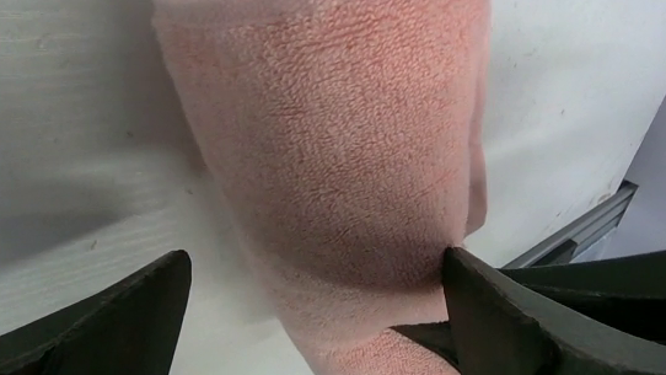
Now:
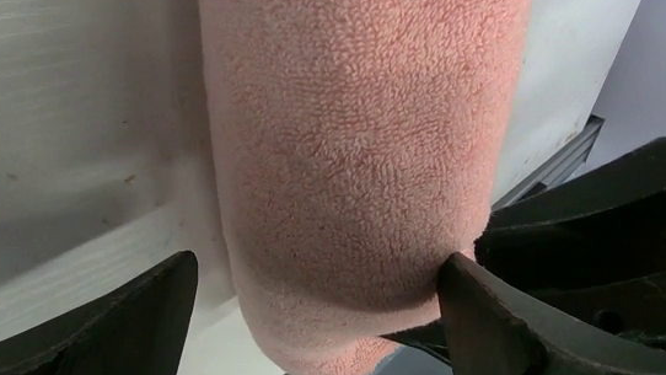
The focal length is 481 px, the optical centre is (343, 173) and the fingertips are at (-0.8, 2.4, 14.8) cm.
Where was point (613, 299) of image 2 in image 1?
[650, 321]
